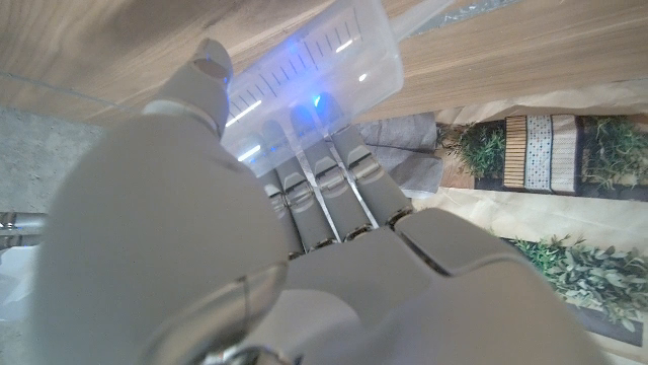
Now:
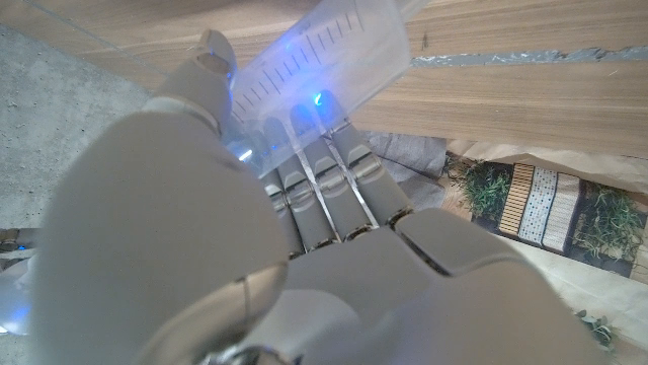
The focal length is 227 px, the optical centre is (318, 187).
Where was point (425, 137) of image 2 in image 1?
[413, 115]
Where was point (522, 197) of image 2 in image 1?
[521, 148]
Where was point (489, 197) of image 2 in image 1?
[487, 156]
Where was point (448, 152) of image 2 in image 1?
[438, 124]
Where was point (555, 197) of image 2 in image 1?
[553, 139]
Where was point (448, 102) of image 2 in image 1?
[421, 74]
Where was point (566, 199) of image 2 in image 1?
[565, 139]
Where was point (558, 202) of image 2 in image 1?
[558, 144]
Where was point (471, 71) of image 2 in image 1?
[430, 37]
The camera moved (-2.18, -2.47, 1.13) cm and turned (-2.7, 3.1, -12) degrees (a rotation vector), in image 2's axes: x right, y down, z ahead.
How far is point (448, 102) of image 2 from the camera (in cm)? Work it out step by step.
In image 1: (421, 74)
Lens distortion: small, but non-square pixels can throw off triangulation
Depth by eye ≈ 32.8 cm
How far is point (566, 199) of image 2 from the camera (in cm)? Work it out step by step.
In image 1: (565, 139)
Lens distortion: small
With the camera's turn undone = (565, 139) rotated by (2.7, -3.1, 12) degrees = (546, 180)
Disparity in x = 546 - 566 = -20 px
Pixels from centre = 546 - 318 = 228 px
Depth = (focal length × move right - pixels from centre × move ahead) / disparity = (227 × (-2.18) - 228 × 1.13) / (-20) = (-494.86 - 257.64) / (-20) = -752.5 / (-20) = 37.6 cm
